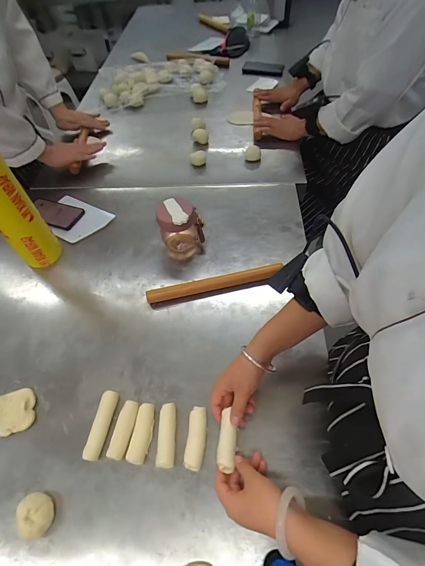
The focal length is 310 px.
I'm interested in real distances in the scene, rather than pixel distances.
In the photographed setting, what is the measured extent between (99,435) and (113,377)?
9.6 centimetres

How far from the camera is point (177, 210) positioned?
0.623 metres

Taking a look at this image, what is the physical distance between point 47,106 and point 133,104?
27.7cm

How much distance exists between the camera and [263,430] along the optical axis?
49.5cm

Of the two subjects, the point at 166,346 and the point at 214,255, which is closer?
the point at 166,346

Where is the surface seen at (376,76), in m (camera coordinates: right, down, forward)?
(0.383, -0.484, 0.715)

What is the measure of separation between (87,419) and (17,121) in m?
0.690

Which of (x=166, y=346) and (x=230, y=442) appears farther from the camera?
(x=166, y=346)

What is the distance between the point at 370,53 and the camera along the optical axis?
0.698m

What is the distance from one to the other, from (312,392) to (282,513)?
148 mm

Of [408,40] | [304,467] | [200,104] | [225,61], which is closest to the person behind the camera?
[304,467]

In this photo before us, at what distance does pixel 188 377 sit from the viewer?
54.8 cm

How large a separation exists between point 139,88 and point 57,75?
4.287 feet

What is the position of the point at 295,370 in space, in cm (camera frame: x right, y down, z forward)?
(16.8, 17.9, 62.1)

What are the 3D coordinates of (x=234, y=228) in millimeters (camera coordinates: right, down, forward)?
(53, -132, 743)

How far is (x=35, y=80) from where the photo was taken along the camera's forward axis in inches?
36.07

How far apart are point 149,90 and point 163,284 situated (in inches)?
31.63

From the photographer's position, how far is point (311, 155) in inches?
41.62

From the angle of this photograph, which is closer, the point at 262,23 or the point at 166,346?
the point at 166,346

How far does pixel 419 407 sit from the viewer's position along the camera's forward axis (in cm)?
20.2

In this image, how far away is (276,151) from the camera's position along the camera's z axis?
3.051 feet

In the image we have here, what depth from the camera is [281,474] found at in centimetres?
45.5

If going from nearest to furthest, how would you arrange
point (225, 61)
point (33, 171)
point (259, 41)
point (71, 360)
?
point (71, 360)
point (33, 171)
point (225, 61)
point (259, 41)
